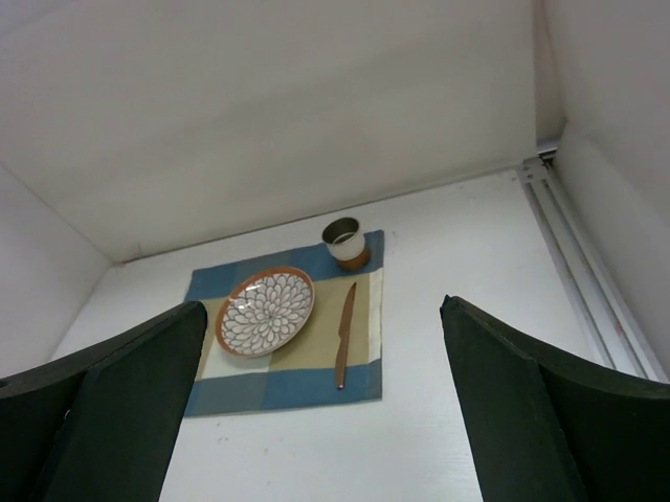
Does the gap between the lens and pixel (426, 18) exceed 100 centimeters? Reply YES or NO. NO
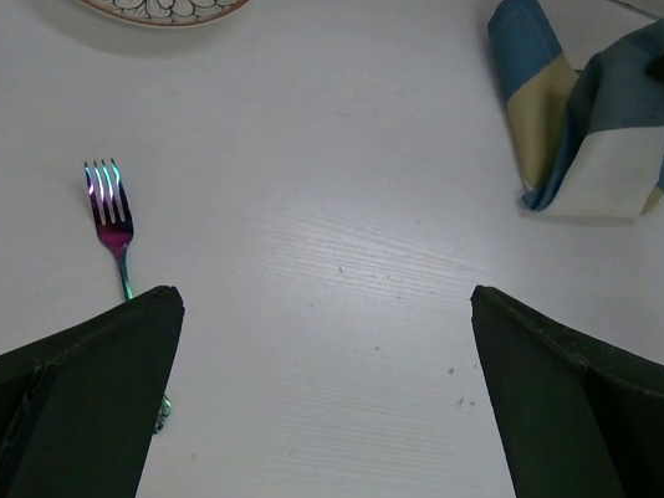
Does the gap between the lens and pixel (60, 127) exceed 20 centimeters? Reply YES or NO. YES
